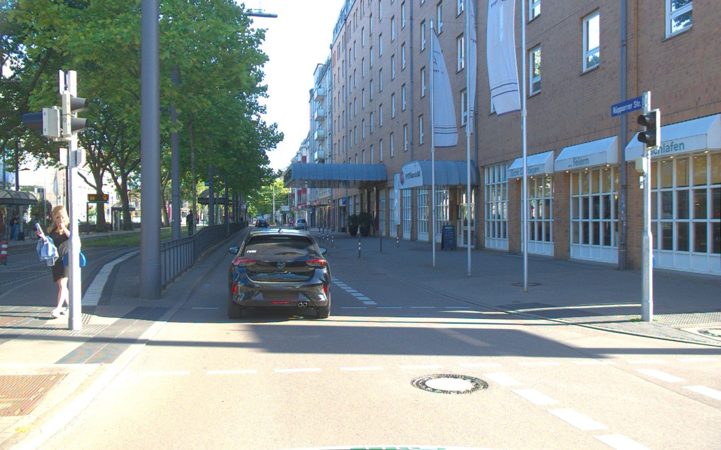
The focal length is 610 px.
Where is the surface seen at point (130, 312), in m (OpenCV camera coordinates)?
(-3.89, 1.44, 10.02)

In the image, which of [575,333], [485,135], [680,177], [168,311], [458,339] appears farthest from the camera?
[485,135]

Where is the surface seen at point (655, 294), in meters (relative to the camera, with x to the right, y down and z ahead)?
(5.89, 1.42, 12.35)

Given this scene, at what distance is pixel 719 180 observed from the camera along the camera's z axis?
14647 mm

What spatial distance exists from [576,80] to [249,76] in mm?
10837

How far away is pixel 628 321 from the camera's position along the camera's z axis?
977cm

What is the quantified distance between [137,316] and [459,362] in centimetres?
536

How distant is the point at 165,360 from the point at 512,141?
816 inches

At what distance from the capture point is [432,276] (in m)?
17.3

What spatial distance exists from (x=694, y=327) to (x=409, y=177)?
2184 cm

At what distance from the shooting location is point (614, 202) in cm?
1852

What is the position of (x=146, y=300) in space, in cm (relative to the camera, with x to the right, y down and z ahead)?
(-417, 142, 1150)

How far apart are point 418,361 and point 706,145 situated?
35.3 ft

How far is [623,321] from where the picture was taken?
979 cm

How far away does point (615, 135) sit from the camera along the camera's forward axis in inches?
711

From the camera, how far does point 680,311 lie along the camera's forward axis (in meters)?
10.5

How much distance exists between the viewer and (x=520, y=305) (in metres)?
11.7

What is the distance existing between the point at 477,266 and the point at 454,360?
12.9 meters

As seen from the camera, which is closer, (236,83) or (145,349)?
(145,349)

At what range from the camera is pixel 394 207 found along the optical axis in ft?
153

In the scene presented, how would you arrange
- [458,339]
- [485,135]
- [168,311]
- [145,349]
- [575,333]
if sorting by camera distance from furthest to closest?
1. [485,135]
2. [168,311]
3. [575,333]
4. [458,339]
5. [145,349]

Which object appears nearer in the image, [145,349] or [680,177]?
[145,349]

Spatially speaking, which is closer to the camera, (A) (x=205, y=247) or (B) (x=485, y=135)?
(A) (x=205, y=247)
